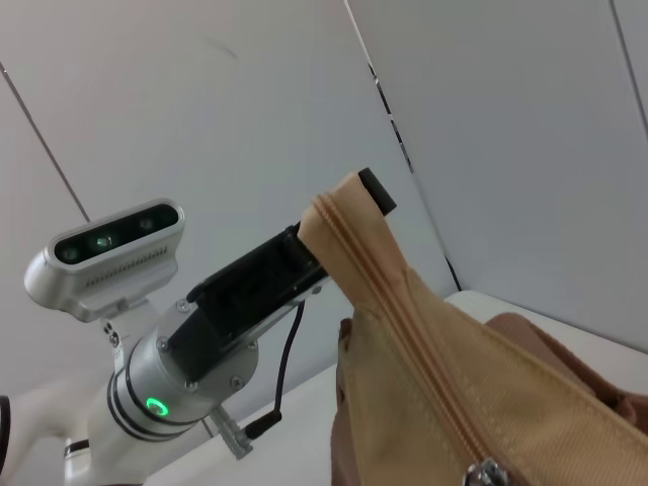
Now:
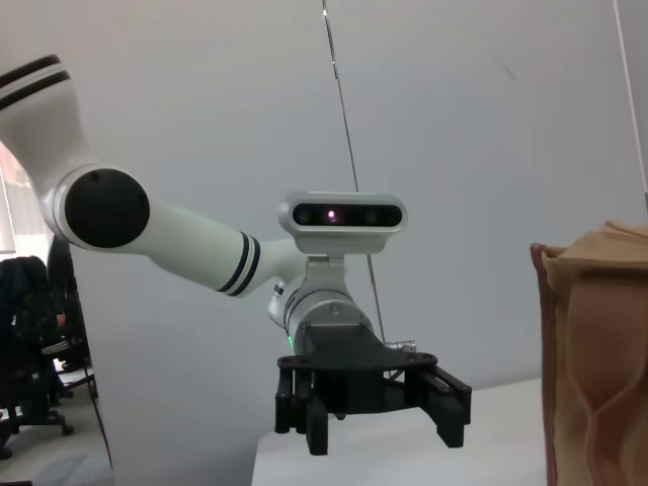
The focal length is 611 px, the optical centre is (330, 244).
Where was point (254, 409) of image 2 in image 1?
out of view
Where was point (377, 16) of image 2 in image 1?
[54, 21]
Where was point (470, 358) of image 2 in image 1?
[277, 360]
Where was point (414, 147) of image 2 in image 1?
[152, 164]
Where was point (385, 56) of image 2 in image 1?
[81, 67]
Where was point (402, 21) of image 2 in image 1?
[88, 21]
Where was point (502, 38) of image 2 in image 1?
[214, 16]
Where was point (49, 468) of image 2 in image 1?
out of view
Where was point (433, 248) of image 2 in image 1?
[208, 265]
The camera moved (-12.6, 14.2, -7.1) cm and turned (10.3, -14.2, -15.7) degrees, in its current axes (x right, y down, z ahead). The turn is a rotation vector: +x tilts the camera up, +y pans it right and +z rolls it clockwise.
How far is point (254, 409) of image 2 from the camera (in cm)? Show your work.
Same point in image 1: out of view, so can't triangulate
Depth ~ 83.8 cm
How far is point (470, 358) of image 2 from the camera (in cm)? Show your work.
Same point in image 1: (277, 360)
Lens distortion: small
With the camera's turn undone = (277, 360) rotated by (-10.3, 14.2, 15.7) degrees = (382, 480)
Parallax in y = 480 - 358 = 122 px
Pixels from centre = 480 - 244 = 236 px
Depth = (focal length * move down - pixels from centre * move ahead) / parallax = (611 * 14.2 - 236 * (-7.1)) / 122 = (8676.2 - (-1675.6)) / 122 = 10351.8 / 122 = 84.9 cm
